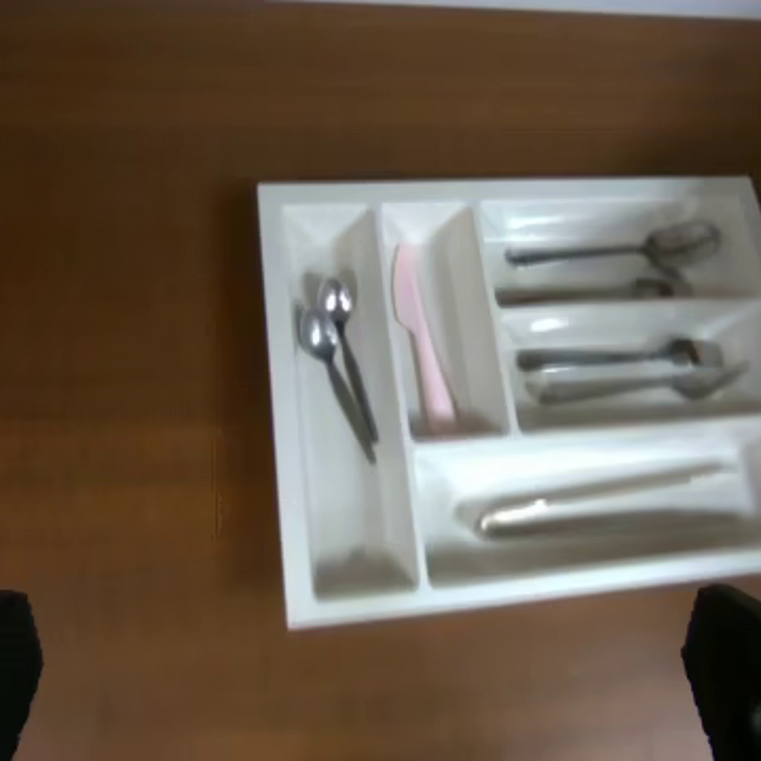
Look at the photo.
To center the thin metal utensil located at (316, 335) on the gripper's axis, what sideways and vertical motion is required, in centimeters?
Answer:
left: 4.0, down: 13.2
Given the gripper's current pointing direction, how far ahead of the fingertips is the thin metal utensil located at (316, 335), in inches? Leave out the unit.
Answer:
16.9
